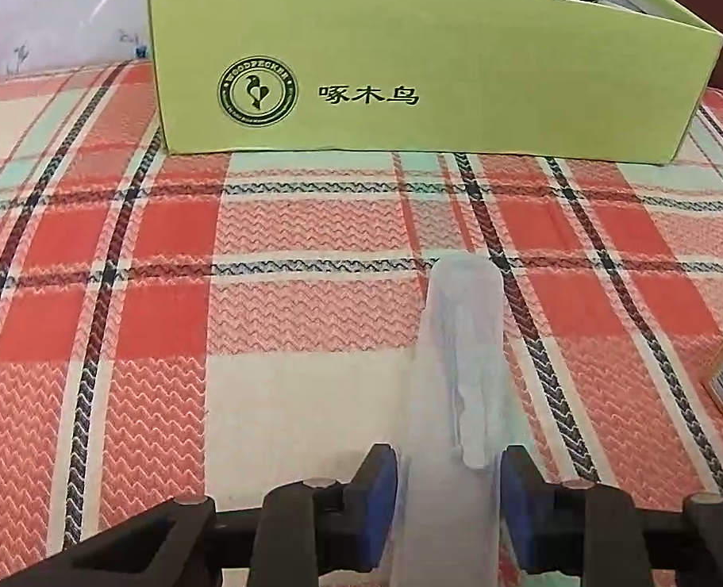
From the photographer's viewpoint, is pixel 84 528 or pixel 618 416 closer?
pixel 84 528

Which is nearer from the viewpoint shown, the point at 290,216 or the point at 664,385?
the point at 664,385

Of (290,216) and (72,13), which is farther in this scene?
(72,13)

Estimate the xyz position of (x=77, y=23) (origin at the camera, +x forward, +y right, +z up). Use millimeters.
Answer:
(352, -207, 189)

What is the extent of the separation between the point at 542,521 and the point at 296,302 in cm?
13.3

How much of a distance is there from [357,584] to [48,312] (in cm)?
14.8

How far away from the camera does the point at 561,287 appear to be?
0.225 meters

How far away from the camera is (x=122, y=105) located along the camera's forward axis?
30.6 cm

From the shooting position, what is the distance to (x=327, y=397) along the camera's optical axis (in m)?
0.183

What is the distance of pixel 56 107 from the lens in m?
0.307

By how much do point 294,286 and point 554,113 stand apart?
0.159 m

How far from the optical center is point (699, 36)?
0.241 meters

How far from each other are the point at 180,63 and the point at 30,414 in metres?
0.156

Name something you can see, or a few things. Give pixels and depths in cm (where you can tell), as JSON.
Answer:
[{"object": "clear plastic case", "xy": [458, 381]}, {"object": "green cardboard box", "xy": [425, 72], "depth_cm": 25.3}]

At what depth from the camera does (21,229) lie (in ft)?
0.751

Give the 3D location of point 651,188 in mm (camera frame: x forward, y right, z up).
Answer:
(287, 154, 59)

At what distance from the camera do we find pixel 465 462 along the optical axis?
0.153 metres

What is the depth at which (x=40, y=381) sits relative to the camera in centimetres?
17.9
